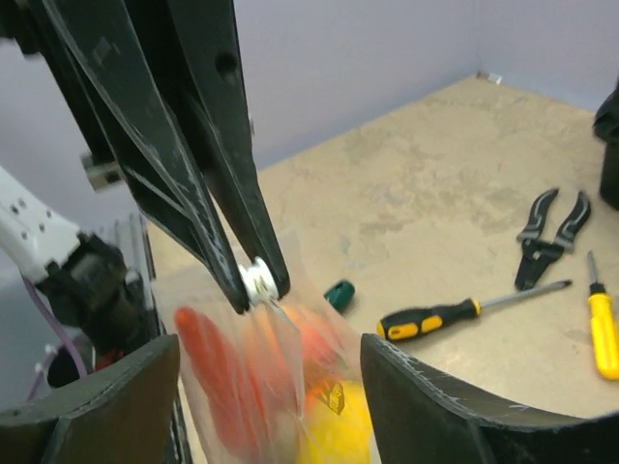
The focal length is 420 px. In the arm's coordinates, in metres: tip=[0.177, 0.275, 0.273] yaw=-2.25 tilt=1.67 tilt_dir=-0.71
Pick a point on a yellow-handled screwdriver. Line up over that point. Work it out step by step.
Yellow-handled screwdriver: at (610, 364)
Where the gripper would land: (268, 340)
Error right in the picture ≈ 0.218 m
Error up in the picture ≈ 0.110 m (as if seen from straight overhead; perspective puts the point's pixel below the landing spot)
Picture right, in the arm's axes = (cos(yaw), sin(yaw)) = (cos(-2.25), sin(-2.25)) = (-0.628, -0.778)
Picture up, in the arm's axes = (-sin(yaw), cos(yaw)) = (0.778, -0.628)
Move = error right * picture right + error up * picture up = 0.218 * (-0.628, -0.778) + 0.110 * (0.778, -0.628) = (-0.051, -0.239) m
Goal = tip + move = (0.177, 0.275) + (-0.051, -0.239) = (0.126, 0.036) m
Length of the move = sqrt((-0.051)^2 + (-0.239)^2) = 0.244 m
Lined up already (within 0.02 m)? 0.244 >= 0.02, so no
